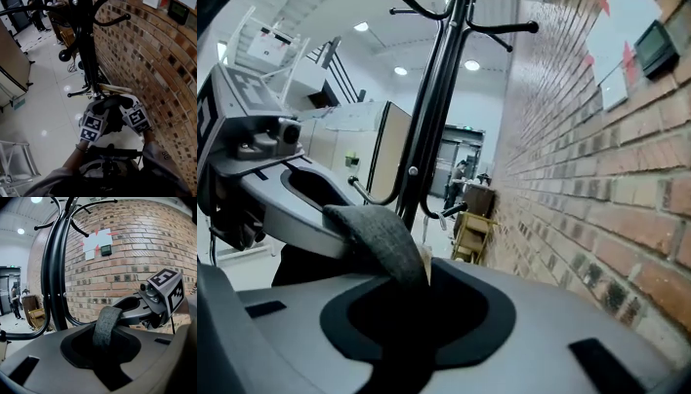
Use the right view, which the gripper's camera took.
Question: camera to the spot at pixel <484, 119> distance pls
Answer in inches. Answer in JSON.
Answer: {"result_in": 167.5}

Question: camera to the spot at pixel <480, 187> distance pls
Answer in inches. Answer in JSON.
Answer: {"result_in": 75.7}

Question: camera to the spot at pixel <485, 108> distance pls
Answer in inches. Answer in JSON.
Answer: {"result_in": 165.0}

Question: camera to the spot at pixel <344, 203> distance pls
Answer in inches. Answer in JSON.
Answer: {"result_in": 5.0}

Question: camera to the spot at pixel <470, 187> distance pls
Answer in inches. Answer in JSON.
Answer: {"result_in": 76.2}

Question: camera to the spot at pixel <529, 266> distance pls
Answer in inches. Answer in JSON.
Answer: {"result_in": 20.9}

